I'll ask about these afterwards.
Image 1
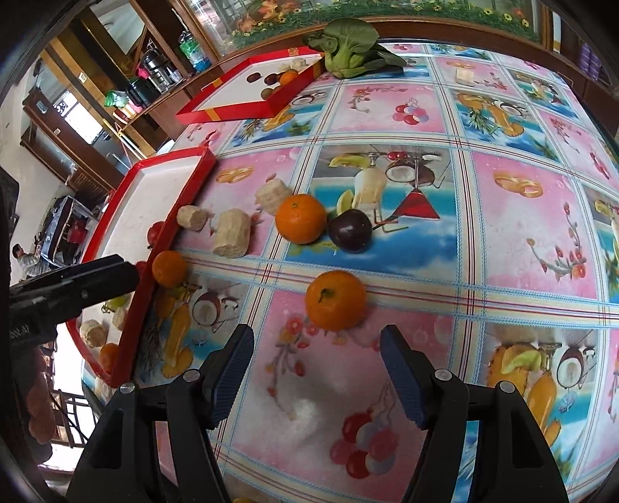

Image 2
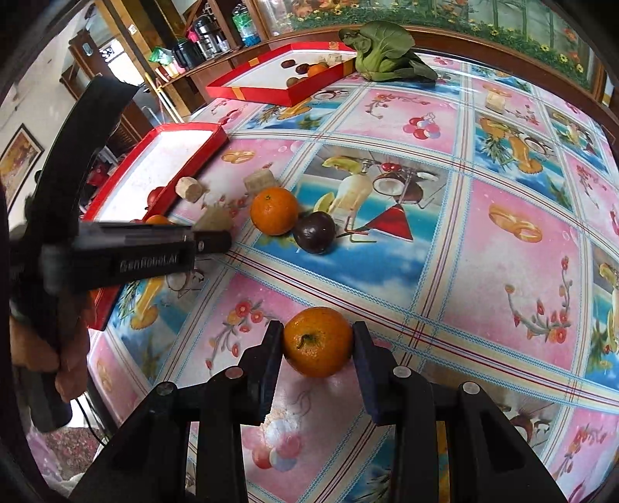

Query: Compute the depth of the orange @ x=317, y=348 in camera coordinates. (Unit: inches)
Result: Approximately 3.9 inches.
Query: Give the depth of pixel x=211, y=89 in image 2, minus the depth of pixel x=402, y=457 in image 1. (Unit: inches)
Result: 9.5 inches.
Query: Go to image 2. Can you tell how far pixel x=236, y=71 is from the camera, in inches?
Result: Approximately 14.6 inches.
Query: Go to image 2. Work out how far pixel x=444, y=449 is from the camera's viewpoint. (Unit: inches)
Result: Approximately 3.6 inches.
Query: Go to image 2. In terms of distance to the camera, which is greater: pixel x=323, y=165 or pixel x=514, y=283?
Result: Pixel x=323, y=165.
